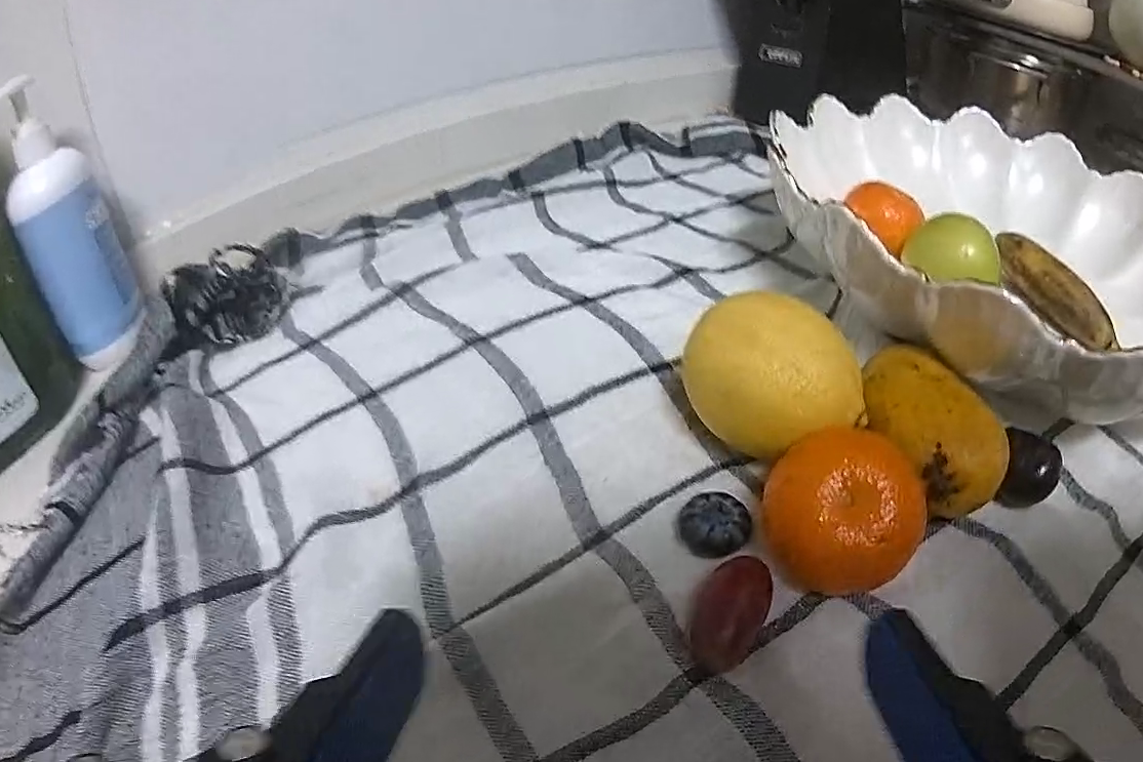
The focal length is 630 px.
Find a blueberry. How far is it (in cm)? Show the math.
Pixel: (713, 521)
Edges: (679, 542), (747, 508)
Size in pixels = √((747 − 679)² + (542 − 508)²) = 76 px
Real size ≈ 2.3 cm
Depth = focal length × real size / size in pixels = 630 × 2.3 / 76 = 19.1 cm
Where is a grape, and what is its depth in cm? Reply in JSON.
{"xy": [731, 611], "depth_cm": 16.2}
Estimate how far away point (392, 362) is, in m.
0.26
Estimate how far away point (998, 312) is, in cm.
17.4
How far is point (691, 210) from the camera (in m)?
0.36
